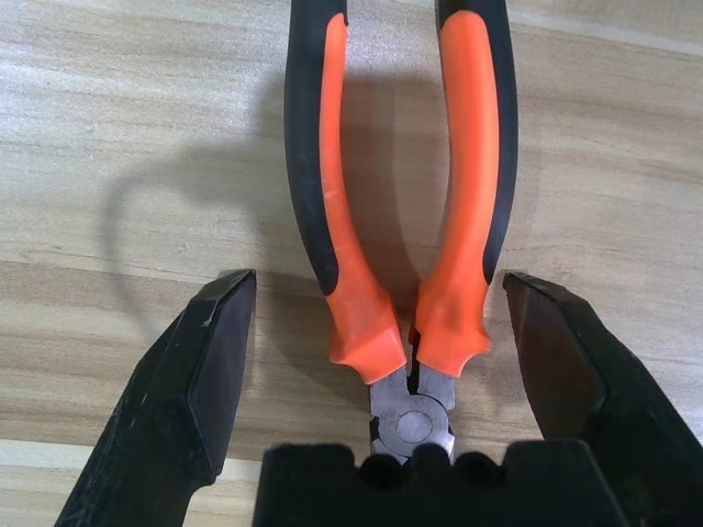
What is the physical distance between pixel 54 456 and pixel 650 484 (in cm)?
15.2

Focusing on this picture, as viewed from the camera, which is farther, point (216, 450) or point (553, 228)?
point (553, 228)

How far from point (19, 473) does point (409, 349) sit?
4.89 inches

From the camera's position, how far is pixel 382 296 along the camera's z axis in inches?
4.37

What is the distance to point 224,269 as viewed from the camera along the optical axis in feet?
0.393

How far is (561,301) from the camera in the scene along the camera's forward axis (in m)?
0.100

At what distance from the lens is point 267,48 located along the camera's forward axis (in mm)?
111

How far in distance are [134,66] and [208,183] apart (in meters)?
0.034

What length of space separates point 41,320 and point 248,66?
91 mm

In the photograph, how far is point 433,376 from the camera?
11.5 centimetres

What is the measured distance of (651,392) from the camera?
3.00 inches

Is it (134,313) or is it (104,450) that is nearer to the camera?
(104,450)

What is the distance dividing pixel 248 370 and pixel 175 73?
0.271 feet

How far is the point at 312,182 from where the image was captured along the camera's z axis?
102 mm

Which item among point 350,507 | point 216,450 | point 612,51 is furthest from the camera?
point 612,51

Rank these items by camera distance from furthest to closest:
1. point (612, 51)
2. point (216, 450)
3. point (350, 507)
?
point (612, 51), point (216, 450), point (350, 507)

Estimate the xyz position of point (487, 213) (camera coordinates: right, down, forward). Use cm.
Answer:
(3.3, -1.1, 10.3)

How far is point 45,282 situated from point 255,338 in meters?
0.060

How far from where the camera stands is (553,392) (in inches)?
3.81

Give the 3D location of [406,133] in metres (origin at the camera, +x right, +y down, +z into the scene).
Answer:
(0.016, -0.035, 0.119)

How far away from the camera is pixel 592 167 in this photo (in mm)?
119

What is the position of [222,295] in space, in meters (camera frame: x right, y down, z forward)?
(-0.030, 0.009, 0.104)
